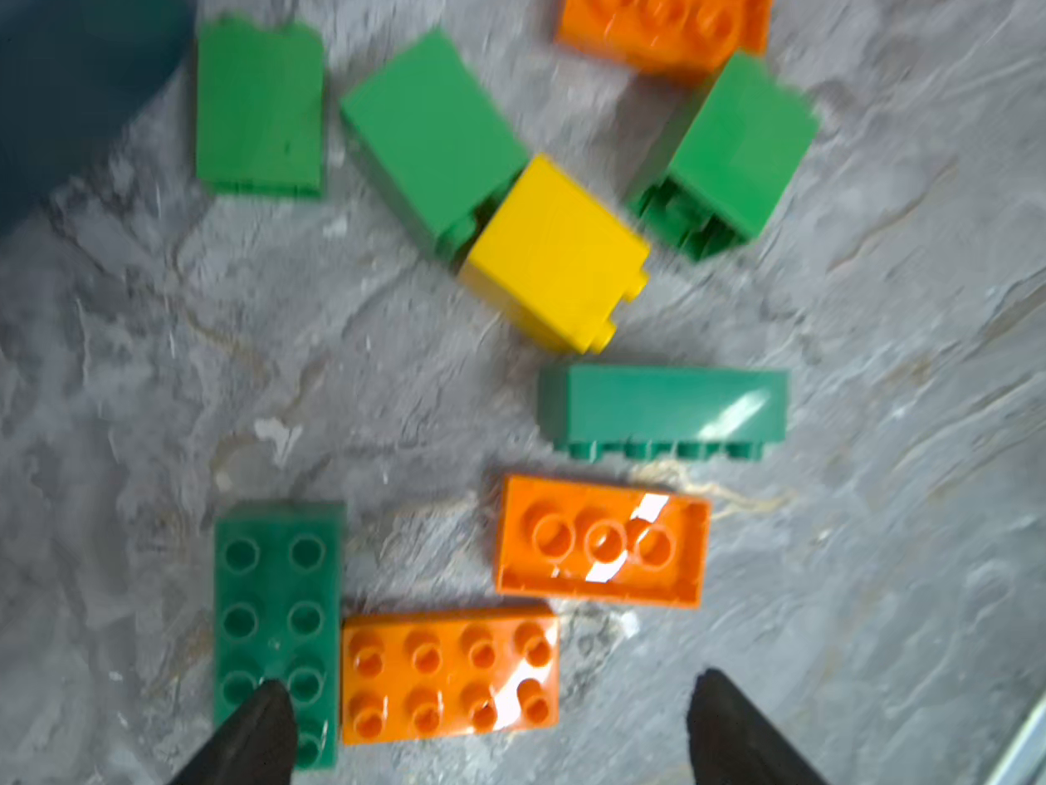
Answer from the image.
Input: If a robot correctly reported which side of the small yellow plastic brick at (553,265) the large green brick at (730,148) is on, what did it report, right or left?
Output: right
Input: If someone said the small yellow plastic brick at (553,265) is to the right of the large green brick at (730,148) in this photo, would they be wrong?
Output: yes
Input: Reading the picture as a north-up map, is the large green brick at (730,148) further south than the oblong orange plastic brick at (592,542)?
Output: no
